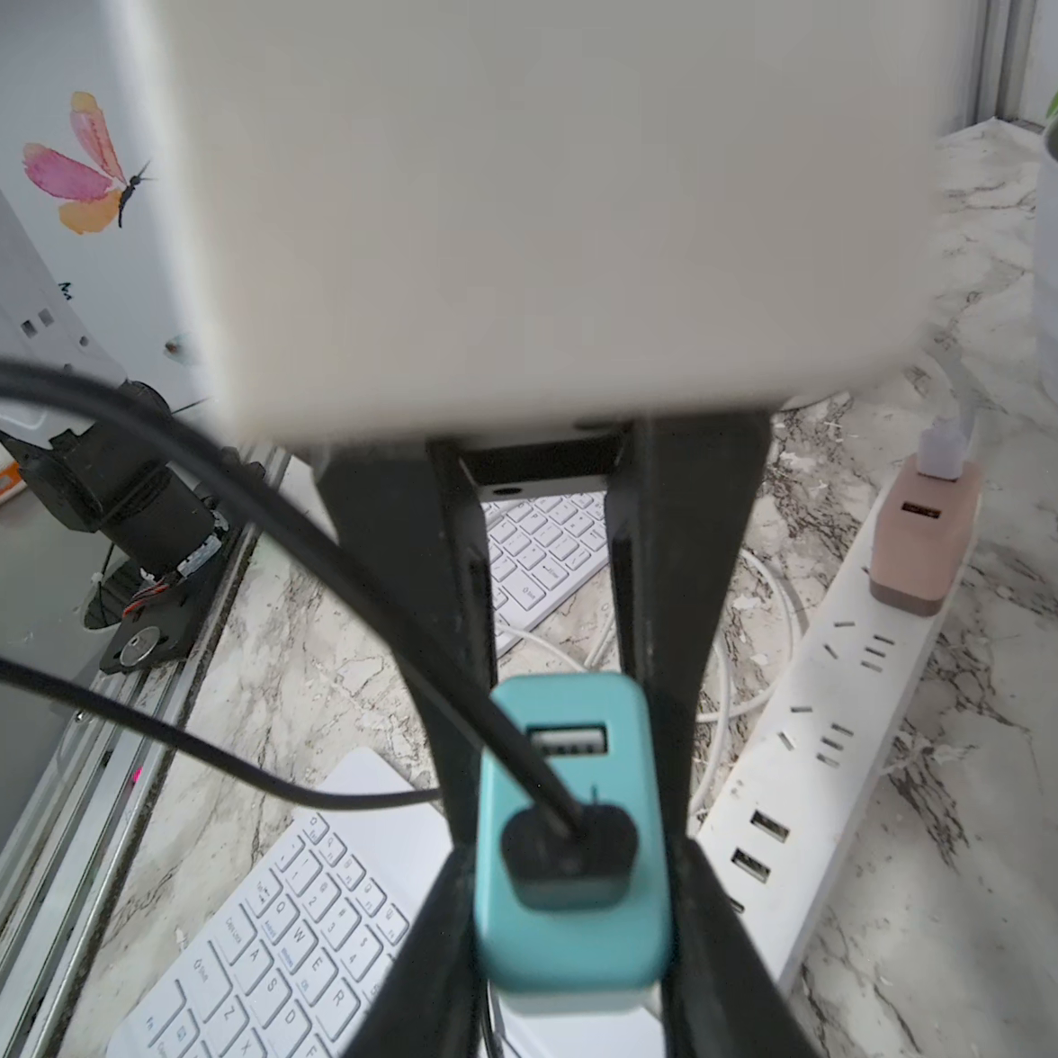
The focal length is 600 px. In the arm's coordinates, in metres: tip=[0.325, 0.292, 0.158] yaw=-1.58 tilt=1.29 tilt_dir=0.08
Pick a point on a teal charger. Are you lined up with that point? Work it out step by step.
Teal charger: at (580, 957)
Where the gripper would land, going straight down: (561, 880)
Gap right in the picture ≈ 0.007 m
Gap up in the picture ≈ -0.014 m
Picture right, in the arm's axes = (cos(yaw), sin(yaw)) = (cos(-1.58), sin(-1.58)) = (-0.009, -1.000)
Picture up, in the arm's axes = (-sin(yaw), cos(yaw)) = (1.000, -0.009)
Move = gap right × picture right + gap up × picture up = 0.007 × (-0.009, -1.000) + (-0.014) × (1.000, -0.009) = (-0.014, -0.007) m
Goal = tip + move = (0.325, 0.292) + (-0.014, -0.007) = (0.311, 0.285) m
Length of the move = √((-0.014)² + (-0.007)²) = 0.016 m
Lined up (within 0.02 m)? 0.016 < 0.02, so yes
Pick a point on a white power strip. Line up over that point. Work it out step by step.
White power strip: at (790, 807)
Where the gripper would land, going straight down: (561, 880)
Gap right in the picture ≈ 0.045 m
Gap up in the picture ≈ 0.059 m
Picture right, in the arm's axes = (cos(yaw), sin(yaw)) = (cos(-1.58), sin(-1.58)) = (-0.009, -1.000)
Picture up, in the arm's axes = (-sin(yaw), cos(yaw)) = (1.000, -0.009)
Move = gap right × picture right + gap up × picture up = 0.045 × (-0.009, -1.000) + 0.059 × (1.000, -0.009) = (0.059, -0.046) m
Goal = tip + move = (0.325, 0.292) + (0.059, -0.046) = (0.384, 0.246) m
Length of the move = √(0.059² + (-0.046)²) = 0.075 m
Lined up before the move (within 0.02 m)? 0.075 ≥ 0.02, so no
